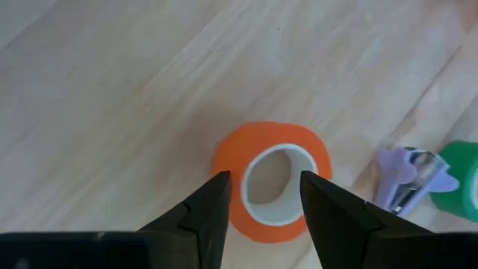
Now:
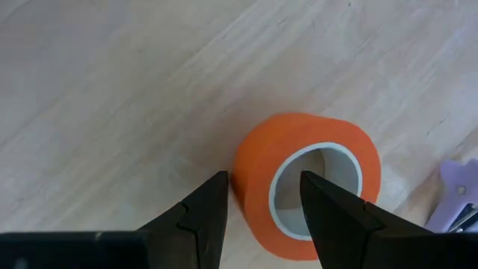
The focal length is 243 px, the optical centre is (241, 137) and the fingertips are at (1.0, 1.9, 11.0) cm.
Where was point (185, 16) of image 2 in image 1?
[140, 45]
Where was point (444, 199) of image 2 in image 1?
[383, 182]
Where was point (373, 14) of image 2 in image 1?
[300, 35]
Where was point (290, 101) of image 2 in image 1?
[240, 111]
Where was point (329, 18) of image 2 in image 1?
[263, 41]
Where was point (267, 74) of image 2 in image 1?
[217, 89]
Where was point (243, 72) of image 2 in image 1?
[197, 89]
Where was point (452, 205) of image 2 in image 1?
[388, 186]
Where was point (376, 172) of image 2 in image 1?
[327, 164]
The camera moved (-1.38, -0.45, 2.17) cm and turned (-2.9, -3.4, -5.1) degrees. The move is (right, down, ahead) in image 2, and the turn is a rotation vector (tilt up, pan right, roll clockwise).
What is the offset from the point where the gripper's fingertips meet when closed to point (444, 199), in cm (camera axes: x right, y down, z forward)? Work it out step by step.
Match in image 1: (383, 182)
Lens distortion: small
Without the rotation = (383, 182) rotated by (2.9, 3.4, 5.1) degrees = (397, 184)
Disparity in x = 397 - 444 = -47 px
Pixels from centre = 397 - 241 = 156 px
Depth = (focal length * move right - pixels from centre * move ahead) / disparity = (243 * (-1.38) - 156 * 2.17) / (-47) = (-335.34 - 338.52) / (-47) = -673.86 / (-47) = 14.3 cm
Right of the camera ≈ 12.2 cm
Down from the camera ≈ 3.8 cm
From the fingertips = (right, down, depth) - fingertips = (12.2, 3.8, 14.3) - (1.0, 1.9, 11.0) = (11.2, 1.9, 3.3) cm
If I closed now, would that point be between the fingertips? no
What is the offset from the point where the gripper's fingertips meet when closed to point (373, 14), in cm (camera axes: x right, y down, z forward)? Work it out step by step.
Match in image 1: (300, 35)
Lens distortion: small
Without the rotation = (300, 35) rotated by (2.9, 3.4, 5.1) degrees = (327, 25)
Disparity in x = 327 - 373 = -46 px
Pixels from centre = 327 - 241 = 86 px
Depth = (focal length * move right - pixels from centre * move ahead) / disparity = (243 * (-1.38) - 86 * 2.17) / (-46) = (-335.34 - 186.62) / (-46) = -521.96 / (-46) = 11.3 cm
Right of the camera = (x - centre x) * depth / focal length = (373 - 241) * 11.3 / 243 = 6.1 cm
Down from the camera = (y - centre y) * depth / focal length = (14 - 137) * 11.3 / 243 = -5.7 cm
From the fingertips = (right, down, depth) - fingertips = (6.1, -5.7, 11.3) - (1.0, 1.9, 11.0) = (5.1, -7.6, 0.3) cm
If I closed now, would that point be between the fingertips? no
